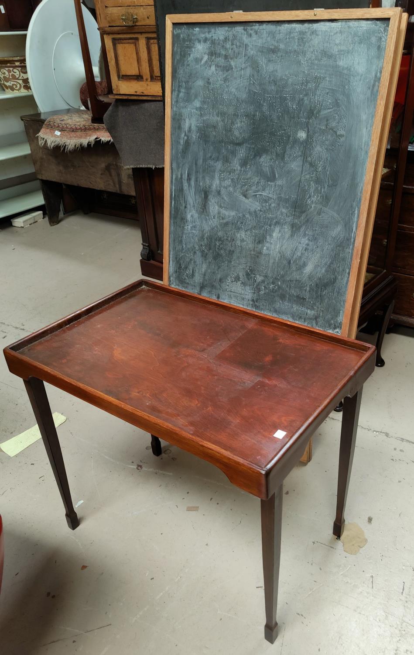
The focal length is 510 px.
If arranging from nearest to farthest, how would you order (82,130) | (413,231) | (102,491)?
(102,491), (413,231), (82,130)

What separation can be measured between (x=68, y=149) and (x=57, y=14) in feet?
3.43

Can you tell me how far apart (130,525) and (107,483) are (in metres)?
0.21

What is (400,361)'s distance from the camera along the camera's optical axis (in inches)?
88.0

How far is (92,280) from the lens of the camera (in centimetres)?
315

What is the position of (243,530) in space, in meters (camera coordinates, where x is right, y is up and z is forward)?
(0.11, -0.61, 1.54)

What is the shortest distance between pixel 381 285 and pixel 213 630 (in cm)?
140

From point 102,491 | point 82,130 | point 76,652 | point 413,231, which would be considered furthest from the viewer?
point 82,130

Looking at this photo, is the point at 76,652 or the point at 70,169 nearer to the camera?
the point at 76,652

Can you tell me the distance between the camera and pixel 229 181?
1.47m

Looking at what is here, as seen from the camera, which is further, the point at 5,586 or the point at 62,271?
the point at 62,271

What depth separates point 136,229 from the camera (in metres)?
3.88

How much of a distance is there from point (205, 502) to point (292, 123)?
1157 mm

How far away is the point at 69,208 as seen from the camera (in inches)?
169

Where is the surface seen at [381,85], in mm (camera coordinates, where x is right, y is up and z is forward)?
(403, 560, 1185)

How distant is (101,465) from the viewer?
6.00ft

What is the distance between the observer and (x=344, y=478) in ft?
4.59

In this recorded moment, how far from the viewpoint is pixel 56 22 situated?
3.59 meters

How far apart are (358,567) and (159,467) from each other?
2.36 feet

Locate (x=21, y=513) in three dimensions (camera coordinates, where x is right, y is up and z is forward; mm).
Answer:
(-603, -602, 1660)

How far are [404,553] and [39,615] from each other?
3.34ft

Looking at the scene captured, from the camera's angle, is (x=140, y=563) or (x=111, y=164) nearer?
(x=140, y=563)

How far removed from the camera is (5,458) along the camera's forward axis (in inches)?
74.3
